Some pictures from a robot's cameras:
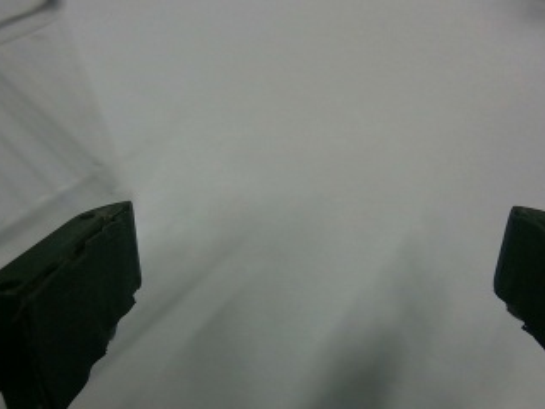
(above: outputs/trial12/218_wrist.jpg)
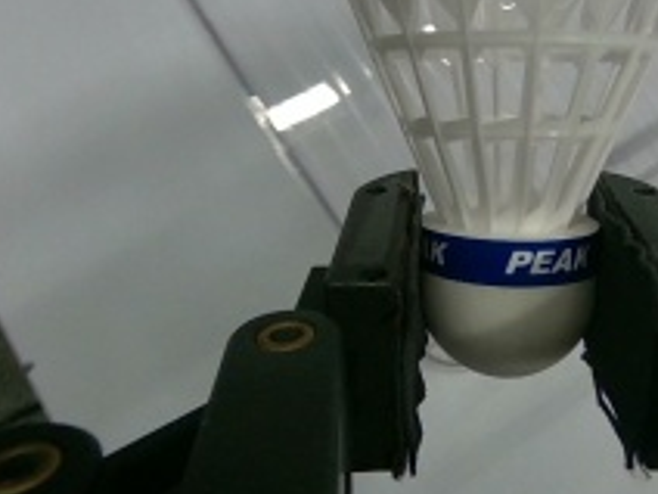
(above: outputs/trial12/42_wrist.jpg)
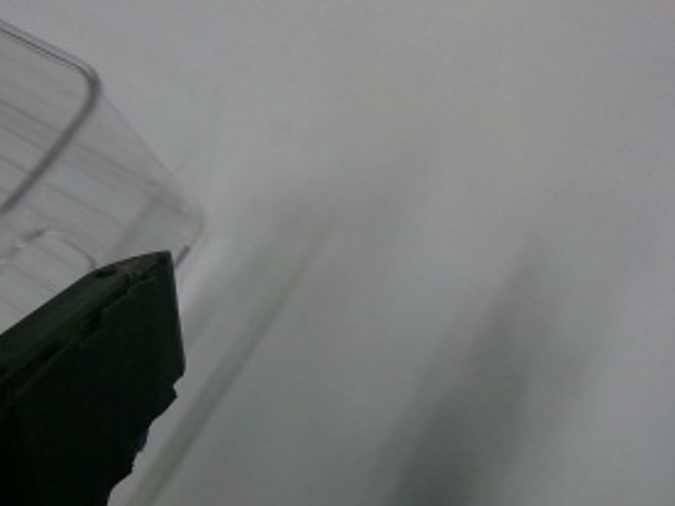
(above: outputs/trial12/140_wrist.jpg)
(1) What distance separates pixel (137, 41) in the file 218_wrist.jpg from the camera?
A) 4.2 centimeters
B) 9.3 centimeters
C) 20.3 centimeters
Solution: C) 20.3 centimeters
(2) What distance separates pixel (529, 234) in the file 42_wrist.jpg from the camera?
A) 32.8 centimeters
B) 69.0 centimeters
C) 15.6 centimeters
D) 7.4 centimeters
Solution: D) 7.4 centimeters
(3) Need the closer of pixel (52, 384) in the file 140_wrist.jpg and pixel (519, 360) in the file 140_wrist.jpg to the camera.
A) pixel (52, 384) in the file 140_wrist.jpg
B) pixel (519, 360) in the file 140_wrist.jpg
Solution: A) pixel (52, 384) in the file 140_wrist.jpg
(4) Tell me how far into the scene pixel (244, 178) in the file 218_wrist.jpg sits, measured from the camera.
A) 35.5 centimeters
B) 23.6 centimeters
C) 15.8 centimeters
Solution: C) 15.8 centimeters
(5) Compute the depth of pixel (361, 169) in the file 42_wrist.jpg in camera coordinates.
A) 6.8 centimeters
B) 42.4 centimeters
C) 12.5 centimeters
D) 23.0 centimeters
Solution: D) 23.0 centimeters
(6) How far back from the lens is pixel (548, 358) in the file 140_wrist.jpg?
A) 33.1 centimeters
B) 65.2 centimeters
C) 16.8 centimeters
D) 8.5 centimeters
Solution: C) 16.8 centimeters
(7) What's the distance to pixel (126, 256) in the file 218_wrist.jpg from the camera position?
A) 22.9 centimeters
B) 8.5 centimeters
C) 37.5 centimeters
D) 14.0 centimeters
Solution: B) 8.5 centimeters
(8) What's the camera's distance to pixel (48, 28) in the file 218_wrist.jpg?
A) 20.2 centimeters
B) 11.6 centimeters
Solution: A) 20.2 centimeters
